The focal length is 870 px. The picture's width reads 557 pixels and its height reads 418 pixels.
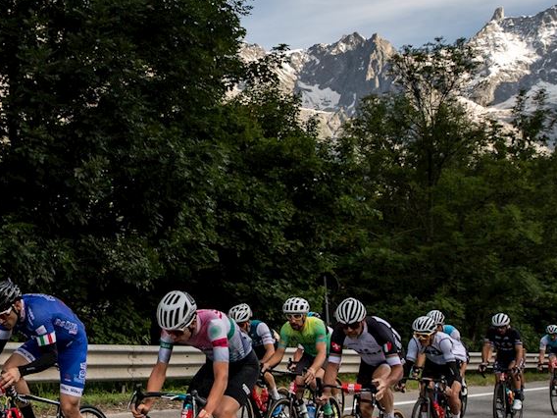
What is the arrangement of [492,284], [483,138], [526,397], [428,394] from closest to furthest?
[428,394]
[526,397]
[492,284]
[483,138]

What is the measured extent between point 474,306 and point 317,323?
26.8 metres

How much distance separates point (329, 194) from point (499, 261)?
11.7 m

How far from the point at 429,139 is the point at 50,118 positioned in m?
25.2

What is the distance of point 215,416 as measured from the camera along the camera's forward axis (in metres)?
6.09

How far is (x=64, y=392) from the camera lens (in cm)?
663

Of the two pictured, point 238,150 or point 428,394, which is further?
point 238,150

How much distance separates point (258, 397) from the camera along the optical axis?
354 inches

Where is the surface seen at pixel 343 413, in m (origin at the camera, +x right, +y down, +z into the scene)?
(0.58, 1.86, 7.92)

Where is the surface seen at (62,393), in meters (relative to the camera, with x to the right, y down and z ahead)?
(-1.72, 1.47, 6.69)

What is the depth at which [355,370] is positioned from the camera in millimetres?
22825

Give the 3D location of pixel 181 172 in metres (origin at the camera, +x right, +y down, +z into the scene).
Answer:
(-2.03, -0.76, 18.11)

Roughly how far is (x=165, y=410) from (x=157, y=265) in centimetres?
500

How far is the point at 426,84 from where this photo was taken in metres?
39.6

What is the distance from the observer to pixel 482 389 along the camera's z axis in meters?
24.4

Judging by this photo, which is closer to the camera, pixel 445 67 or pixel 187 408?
pixel 187 408

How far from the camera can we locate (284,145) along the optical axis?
25695 millimetres

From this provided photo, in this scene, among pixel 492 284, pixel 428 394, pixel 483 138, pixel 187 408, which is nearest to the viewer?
pixel 187 408

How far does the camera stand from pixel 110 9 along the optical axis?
57.3ft

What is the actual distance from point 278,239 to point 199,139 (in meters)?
4.00

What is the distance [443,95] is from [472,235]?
7.77m

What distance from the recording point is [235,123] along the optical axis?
24.1 metres

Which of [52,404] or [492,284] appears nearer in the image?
[52,404]
